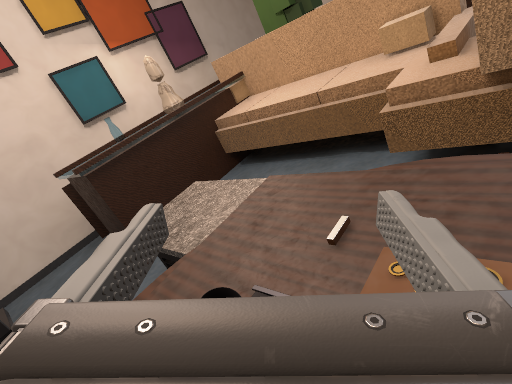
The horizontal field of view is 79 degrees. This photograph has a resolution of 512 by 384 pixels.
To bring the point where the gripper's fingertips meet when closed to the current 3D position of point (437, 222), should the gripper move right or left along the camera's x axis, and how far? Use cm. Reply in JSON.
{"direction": "right", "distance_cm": 6.5}

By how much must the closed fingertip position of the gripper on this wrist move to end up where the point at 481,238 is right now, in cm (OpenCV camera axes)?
(41.5, 7.5, 41.5)

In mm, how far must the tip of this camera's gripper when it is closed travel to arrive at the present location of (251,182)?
1894

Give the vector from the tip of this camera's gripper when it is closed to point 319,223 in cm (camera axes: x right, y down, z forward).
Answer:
(16.6, 7.4, 67.5)

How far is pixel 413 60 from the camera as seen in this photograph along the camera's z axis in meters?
2.249

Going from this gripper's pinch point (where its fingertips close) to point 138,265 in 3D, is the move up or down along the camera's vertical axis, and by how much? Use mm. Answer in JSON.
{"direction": "down", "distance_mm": 20}

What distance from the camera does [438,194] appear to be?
2.399 feet

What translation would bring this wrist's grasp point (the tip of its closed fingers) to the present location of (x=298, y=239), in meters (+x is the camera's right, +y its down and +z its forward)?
(0.106, 0.114, 0.656)

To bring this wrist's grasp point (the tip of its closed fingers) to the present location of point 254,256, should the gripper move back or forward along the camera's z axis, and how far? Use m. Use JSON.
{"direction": "forward", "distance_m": 0.676}

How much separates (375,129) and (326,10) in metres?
1.361

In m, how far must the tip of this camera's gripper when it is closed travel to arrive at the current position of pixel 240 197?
1.767

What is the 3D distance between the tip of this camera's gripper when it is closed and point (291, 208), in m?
0.814

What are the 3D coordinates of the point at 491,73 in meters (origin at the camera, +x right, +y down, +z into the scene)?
(1.221, -0.614, 1.602)

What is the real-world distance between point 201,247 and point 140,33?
4457mm

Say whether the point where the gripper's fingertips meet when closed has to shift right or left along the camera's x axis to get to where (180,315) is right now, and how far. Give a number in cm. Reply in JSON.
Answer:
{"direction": "left", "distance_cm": 2.4}

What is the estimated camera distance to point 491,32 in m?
1.451

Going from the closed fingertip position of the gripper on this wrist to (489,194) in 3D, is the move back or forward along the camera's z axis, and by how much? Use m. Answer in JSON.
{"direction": "forward", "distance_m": 0.499}

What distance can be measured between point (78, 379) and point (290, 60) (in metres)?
3.829

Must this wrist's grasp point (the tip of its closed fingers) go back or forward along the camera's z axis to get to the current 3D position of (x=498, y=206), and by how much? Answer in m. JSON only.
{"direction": "forward", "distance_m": 0.461}

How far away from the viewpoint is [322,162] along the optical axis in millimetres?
2999
